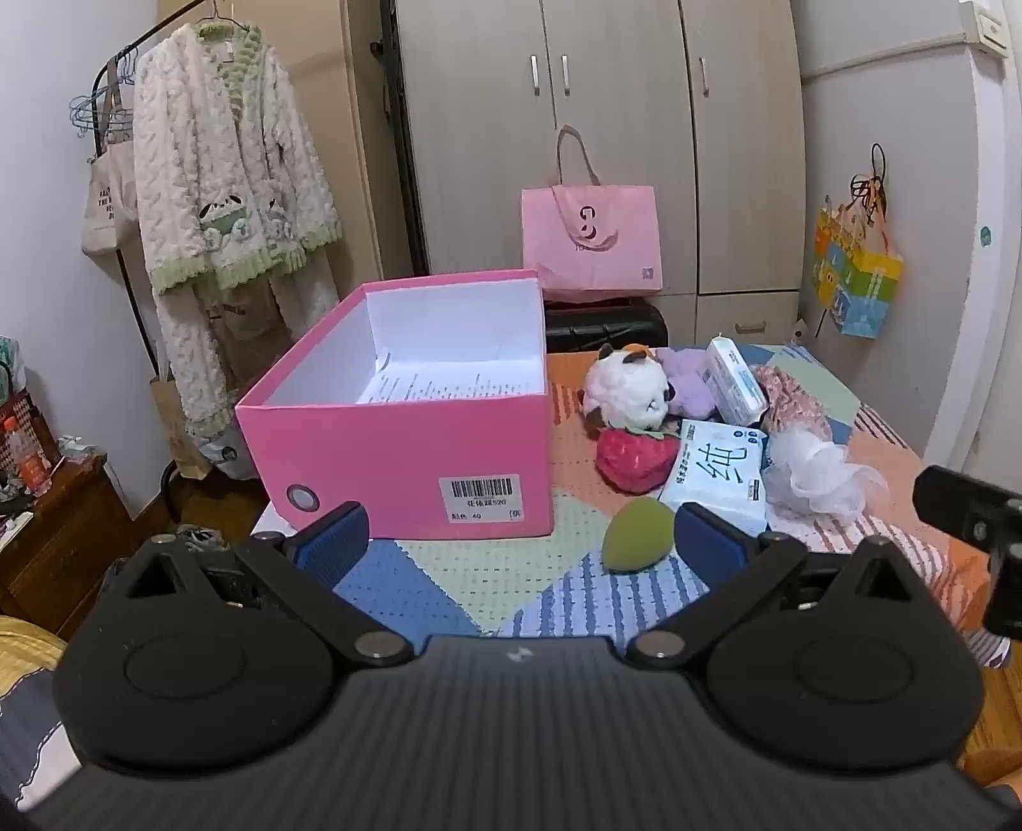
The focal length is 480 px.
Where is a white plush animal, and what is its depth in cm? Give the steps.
Location: (630, 390)
Edge pixels: (584, 382), (672, 398)
Apparent span = √((672 - 584)² + (398 - 382)²) = 89 px
True span ≈ 7.5 cm
Depth = focal length × true span / apparent span = 480 × 7.5 / 89 = 40.4 cm
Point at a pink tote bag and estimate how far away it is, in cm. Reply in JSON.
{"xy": [591, 240], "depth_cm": 103.8}
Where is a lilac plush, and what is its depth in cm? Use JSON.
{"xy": [683, 367], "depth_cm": 44.2}
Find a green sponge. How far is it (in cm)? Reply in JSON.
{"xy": [640, 532], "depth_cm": 27.1}
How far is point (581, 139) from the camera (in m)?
1.03
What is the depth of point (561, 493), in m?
0.35
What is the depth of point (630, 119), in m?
1.01
